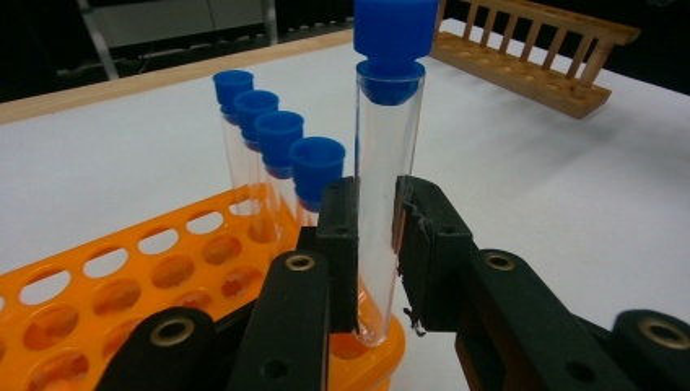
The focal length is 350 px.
### Would turning the camera left reduce the error in centring the test tube @ x=233, y=82?
yes

### The arm sets a ruler down so it separates the test tube @ x=233, y=82 from the blue-capped tube @ x=394, y=21. Which side of the ruler is the blue-capped tube @ x=394, y=21 on in the image, left or right?
right

### With a depth crop keeping only points closer than some threshold, which of the test tube @ x=233, y=82 or the blue-capped tube @ x=394, y=21 could be kept while the other is removed?
the blue-capped tube

### Suppose a radar at the camera lens pinged once. Would the echo off the blue cap @ x=318, y=152 arrive after the echo off the blue-capped tube @ x=394, y=21?
yes

